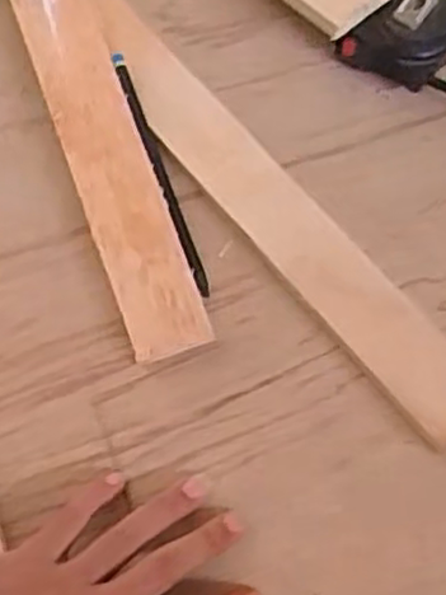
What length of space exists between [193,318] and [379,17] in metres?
0.229

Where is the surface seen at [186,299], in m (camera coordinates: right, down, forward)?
(-0.021, 0.002, 0.500)

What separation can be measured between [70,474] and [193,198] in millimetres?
188

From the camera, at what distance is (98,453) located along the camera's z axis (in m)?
0.482

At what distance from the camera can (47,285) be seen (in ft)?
1.718

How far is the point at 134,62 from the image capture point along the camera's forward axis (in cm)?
56.5

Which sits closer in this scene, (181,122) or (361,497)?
(361,497)

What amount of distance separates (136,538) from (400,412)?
0.553 ft

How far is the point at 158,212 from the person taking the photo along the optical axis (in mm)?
522

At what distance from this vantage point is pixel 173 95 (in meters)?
0.564

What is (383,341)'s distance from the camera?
500mm

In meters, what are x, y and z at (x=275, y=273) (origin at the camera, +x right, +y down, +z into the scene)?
(0.032, -0.014, 0.515)

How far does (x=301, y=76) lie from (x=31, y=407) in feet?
0.915

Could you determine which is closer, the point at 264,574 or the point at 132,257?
the point at 264,574

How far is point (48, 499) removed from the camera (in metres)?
0.474

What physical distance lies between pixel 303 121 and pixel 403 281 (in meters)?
0.127

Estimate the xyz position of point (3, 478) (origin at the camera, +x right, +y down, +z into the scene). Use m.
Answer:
(-0.125, 0.103, 0.480)

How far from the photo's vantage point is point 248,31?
58.3 centimetres

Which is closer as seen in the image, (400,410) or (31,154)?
(400,410)

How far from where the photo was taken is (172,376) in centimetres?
49.7

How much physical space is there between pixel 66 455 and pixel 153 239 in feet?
0.450
